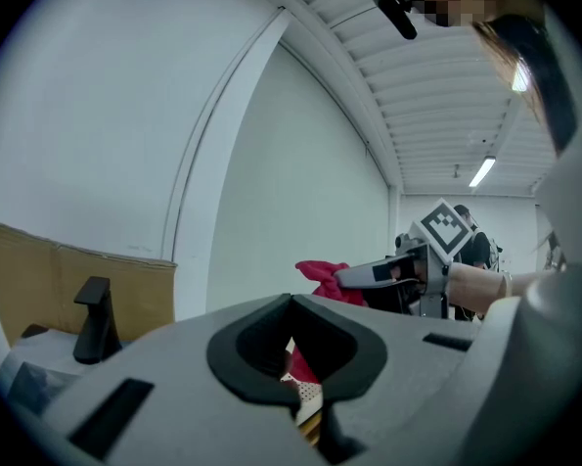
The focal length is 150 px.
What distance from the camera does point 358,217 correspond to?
1748 mm

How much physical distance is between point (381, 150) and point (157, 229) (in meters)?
2.996

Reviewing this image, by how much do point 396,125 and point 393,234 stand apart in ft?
8.005

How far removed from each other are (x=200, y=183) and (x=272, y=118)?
2.193 feet

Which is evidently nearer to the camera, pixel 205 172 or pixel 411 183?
pixel 205 172

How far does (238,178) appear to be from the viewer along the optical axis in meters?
0.627

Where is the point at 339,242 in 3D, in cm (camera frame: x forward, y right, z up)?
(140.6, 48.0, -9.4)

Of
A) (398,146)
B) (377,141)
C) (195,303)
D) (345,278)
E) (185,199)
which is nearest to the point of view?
(345,278)

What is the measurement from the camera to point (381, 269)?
0.164m

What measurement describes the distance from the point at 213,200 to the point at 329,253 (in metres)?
1.083

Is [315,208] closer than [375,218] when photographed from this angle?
Yes

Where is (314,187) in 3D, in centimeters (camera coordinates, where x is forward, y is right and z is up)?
(104.8, 17.4, 33.7)

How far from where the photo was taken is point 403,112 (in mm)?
1438

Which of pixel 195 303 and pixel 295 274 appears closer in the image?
pixel 195 303

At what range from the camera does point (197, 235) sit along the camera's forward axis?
1.156 feet

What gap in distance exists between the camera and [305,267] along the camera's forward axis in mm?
200

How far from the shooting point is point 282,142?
79.0 cm

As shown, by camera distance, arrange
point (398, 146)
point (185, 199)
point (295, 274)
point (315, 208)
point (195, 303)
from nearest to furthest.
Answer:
point (185, 199) → point (195, 303) → point (295, 274) → point (315, 208) → point (398, 146)

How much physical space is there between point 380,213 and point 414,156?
1.575m

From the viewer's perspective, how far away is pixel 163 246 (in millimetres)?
310

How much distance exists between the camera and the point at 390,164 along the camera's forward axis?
99.08 inches

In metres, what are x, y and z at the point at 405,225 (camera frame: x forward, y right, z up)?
(3.537, 3.231, 0.167)

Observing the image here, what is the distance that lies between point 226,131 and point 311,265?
0.451 meters
